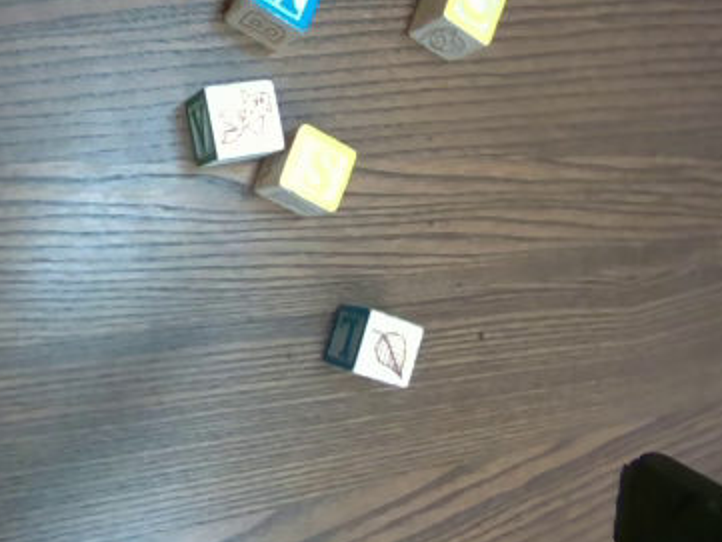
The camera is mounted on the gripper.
Checking: how far is the point at 683,75 from the point at 5,9 in mm? No need to be exact. Tell me briefly.
Answer:
Around 400 mm.
Estimate the distance between the camera and the point at 233,15. In mm, please. No need to be exact. Tell me briefly.
Answer:
I'd estimate 279 mm.
Tell me: the point at 5,9 or the point at 593,451, which is nearer the camera? Tell me briefly.
Answer:
It's the point at 5,9.
Figure out whether the point at 557,305 or the point at 363,369 is nearer the camera. Tell me briefly.
Answer:
It looks like the point at 363,369 is nearer.
How far away does the point at 33,73 sit from the point where this was shot in mm? No need to be exact. Tell me briefly.
Answer:
The depth is 247 mm.
What is the Euclidean distance between the point at 557,305 and the point at 233,15 in mm? No need to be exact. Tell me briefly.
Answer:
Roughly 241 mm in a straight line.
